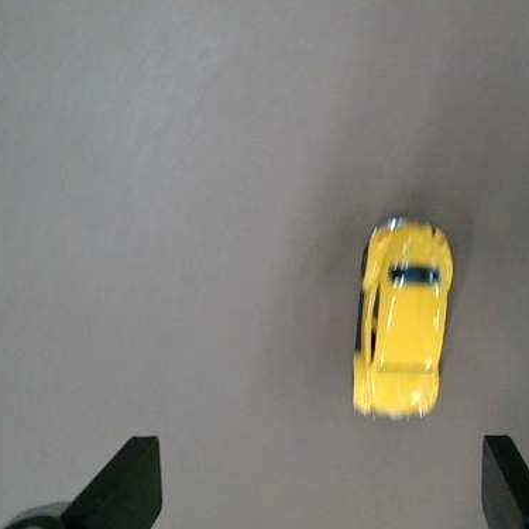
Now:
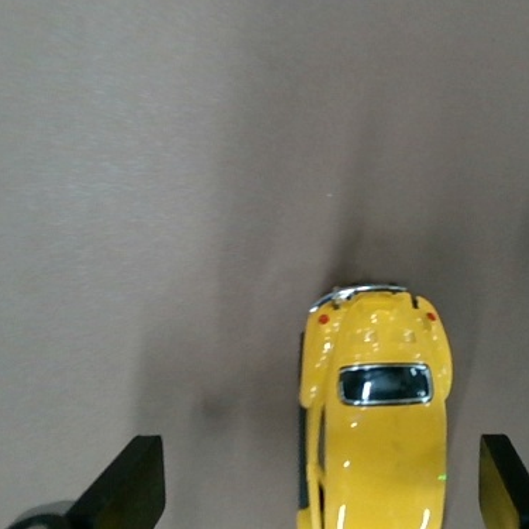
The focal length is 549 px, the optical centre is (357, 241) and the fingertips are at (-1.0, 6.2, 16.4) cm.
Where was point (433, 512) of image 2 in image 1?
[434, 359]
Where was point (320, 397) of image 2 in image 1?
[376, 281]
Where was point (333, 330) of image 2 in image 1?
[385, 244]
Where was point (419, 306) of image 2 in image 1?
[436, 234]
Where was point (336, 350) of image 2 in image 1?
[386, 256]
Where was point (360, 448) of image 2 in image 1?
[396, 313]
